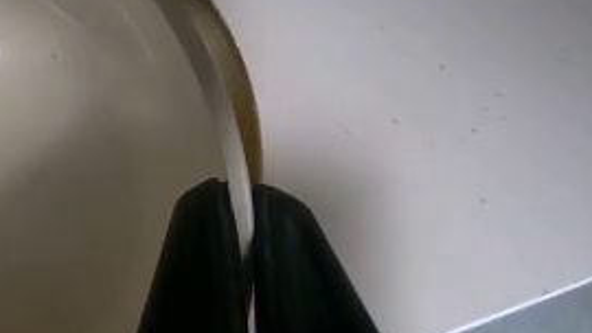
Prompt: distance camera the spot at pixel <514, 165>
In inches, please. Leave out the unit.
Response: 7.5

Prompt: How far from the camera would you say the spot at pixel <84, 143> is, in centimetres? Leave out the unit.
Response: 16.5

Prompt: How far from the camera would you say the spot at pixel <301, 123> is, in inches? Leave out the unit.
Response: 7.8

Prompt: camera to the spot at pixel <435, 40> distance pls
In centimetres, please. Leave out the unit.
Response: 19.9

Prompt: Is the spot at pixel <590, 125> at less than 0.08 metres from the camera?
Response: nope

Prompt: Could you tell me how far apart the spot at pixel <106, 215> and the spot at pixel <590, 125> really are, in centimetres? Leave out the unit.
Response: 11.9

